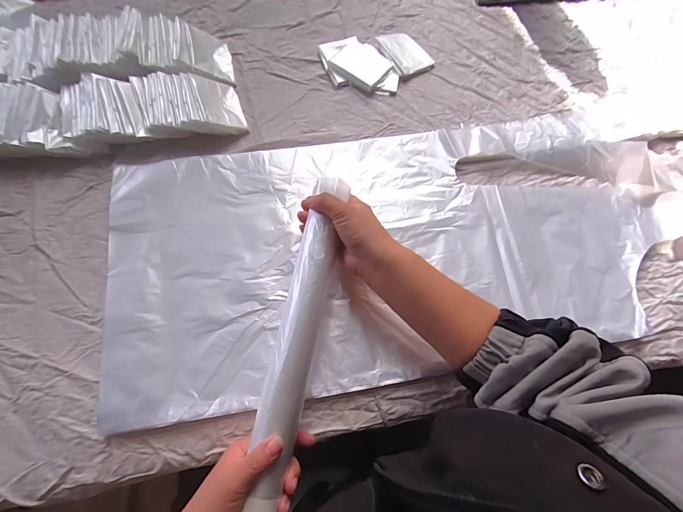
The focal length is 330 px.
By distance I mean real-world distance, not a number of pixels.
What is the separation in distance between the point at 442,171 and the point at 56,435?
0.519 metres

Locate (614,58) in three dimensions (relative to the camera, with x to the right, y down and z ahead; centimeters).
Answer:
(44.0, -31.8, 53.9)

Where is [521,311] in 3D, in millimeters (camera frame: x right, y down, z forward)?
(208, 65, 385)

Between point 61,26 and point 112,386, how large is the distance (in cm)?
47.6

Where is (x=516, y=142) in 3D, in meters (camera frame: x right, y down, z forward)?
(0.245, -0.159, 0.467)

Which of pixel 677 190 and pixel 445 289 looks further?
pixel 677 190

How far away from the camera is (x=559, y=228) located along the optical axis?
426 mm

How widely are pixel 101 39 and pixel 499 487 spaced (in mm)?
637

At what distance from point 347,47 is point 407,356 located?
465 millimetres

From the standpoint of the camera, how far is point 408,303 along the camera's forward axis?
320 mm

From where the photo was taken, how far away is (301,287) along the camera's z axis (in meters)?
0.334

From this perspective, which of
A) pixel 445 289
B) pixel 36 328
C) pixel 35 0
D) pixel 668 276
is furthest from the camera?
pixel 35 0

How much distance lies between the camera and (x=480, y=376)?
288 mm

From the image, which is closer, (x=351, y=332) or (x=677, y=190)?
(x=351, y=332)

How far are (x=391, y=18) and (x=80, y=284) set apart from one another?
604mm

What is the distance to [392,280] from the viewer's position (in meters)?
0.323

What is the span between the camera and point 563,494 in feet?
0.478

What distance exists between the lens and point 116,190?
41.2cm

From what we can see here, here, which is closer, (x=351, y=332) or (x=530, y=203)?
(x=351, y=332)

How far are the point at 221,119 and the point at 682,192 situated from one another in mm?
626

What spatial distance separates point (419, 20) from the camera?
566mm

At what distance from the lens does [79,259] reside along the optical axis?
39.2cm

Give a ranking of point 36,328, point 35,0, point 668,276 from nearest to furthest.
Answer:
point 36,328, point 668,276, point 35,0
